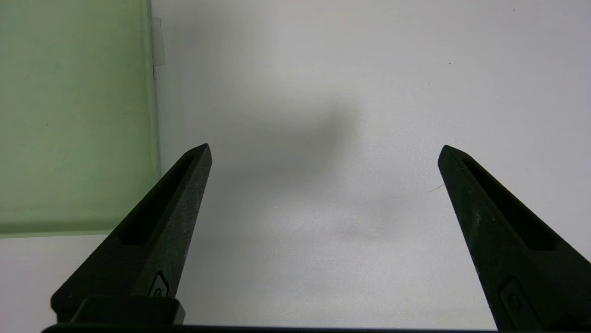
Q1. Q: distance between the surface at (309,321) and the surface at (411,298)? (in cm)
A1. 7.7

Q2. How far into the scene is the surface at (411,298), counting from the camera? (in cm)
A2. 22.0

Q3. Now find how far the surface at (521,93) is from the surface at (276,248). (in cm)
A3. 21.0

Q4. What is the depth value of the surface at (276,248)? (in cm)
A4. 21.3

Q5. Determine the distance from the surface at (303,226) to the surface at (278,289). (in cm)
A5. 4.9

Q6. How far from the camera would you say the surface at (303,226) is? (in cm)
A6. 21.3

Q7. Depth of the surface at (521,93) from the viewer? (in cm)
A7. 21.6

